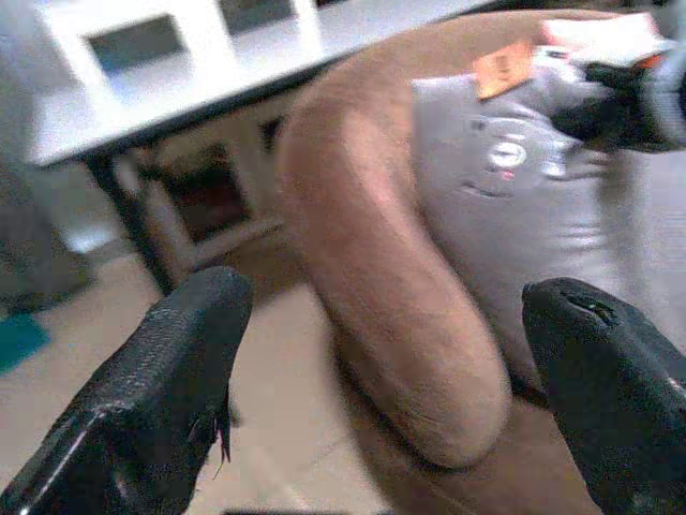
What's the camera depth reading for the spot at (x=630, y=164)?
Approx. 0.366 m.
If I'm looking through this camera, how far away is the spot at (x=331, y=21)?
Approx. 0.907 m.
How far is the spot at (x=630, y=164) located from the spot at (x=408, y=75)?
Approx. 0.342 m.
Compute the norm of the vector from the spot at (x=331, y=21) to the spot at (x=668, y=363).
Approx. 0.987 m.
how far away is the spot at (x=322, y=412) from the camera in this shot
Approx. 0.993 m.
